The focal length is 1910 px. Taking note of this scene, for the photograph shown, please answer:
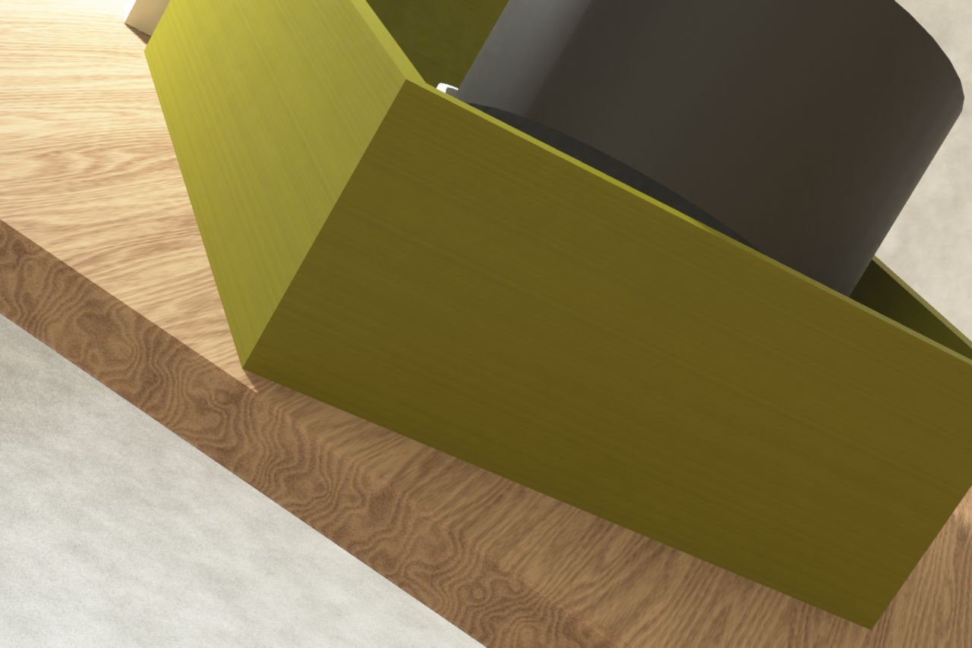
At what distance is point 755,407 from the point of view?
74.2 centimetres

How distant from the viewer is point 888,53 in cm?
76.8

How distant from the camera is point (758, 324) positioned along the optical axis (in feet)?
2.385

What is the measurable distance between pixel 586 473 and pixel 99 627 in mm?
1604

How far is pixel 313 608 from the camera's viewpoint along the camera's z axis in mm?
2577

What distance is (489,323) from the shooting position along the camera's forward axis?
0.698 metres

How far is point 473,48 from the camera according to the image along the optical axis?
1.067 m

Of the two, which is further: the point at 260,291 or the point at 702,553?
the point at 702,553

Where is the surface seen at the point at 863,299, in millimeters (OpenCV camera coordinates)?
(175, -11, 882)

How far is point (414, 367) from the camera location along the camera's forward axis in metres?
0.698

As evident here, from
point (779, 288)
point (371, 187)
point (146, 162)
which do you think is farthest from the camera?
point (146, 162)

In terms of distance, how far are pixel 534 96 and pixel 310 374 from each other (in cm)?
16.0

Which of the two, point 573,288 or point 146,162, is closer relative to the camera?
point 573,288

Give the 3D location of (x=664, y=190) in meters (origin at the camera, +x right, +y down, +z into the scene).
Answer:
(0.070, -0.053, 0.753)

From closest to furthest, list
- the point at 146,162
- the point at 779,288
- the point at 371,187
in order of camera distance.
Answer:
the point at 371,187
the point at 779,288
the point at 146,162

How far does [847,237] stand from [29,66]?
1.257ft

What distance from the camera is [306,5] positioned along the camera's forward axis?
793mm

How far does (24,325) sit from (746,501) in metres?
0.288

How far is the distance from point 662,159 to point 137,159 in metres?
0.243

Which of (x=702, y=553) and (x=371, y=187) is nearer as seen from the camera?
(x=371, y=187)

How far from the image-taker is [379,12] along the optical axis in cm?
104.5

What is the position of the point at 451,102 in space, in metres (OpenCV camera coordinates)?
(-0.012, -0.076, 0.659)

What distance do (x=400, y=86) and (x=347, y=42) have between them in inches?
3.12
